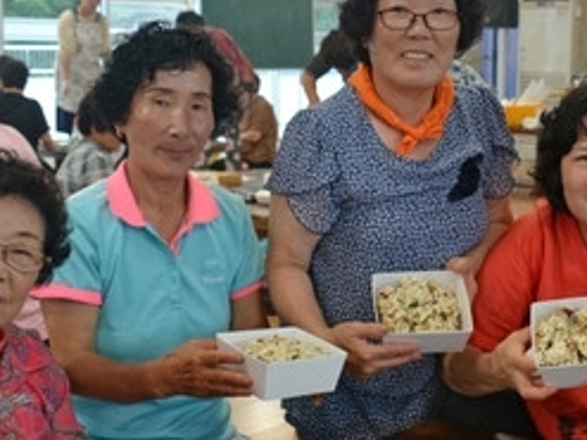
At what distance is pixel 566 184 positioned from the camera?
2.07 metres

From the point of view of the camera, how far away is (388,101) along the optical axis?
7.64ft

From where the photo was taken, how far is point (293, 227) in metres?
2.31

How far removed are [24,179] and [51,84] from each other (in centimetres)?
1002

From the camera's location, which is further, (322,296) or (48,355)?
(322,296)

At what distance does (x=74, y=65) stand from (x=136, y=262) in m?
7.94

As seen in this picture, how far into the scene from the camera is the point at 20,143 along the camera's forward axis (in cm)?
328

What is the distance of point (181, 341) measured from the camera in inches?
86.8

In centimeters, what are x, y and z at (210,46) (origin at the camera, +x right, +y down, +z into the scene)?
(-17, -35, 232)

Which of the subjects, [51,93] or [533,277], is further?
[51,93]

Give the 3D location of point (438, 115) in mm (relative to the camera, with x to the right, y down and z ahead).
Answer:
(302, -217, 2327)

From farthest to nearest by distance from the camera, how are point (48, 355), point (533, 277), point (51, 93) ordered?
1. point (51, 93)
2. point (533, 277)
3. point (48, 355)

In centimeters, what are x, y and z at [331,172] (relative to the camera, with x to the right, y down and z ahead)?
(8, -10, 227)

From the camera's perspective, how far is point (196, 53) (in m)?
2.27

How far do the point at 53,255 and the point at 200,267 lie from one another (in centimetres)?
43

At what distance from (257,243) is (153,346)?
1.07ft

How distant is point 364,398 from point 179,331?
0.42 metres

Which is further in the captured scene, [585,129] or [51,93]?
[51,93]

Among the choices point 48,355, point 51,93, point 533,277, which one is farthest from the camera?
point 51,93

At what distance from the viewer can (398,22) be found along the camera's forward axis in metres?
2.26

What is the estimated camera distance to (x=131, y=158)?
7.39 ft

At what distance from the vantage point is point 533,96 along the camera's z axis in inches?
320

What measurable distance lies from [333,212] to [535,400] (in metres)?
0.56
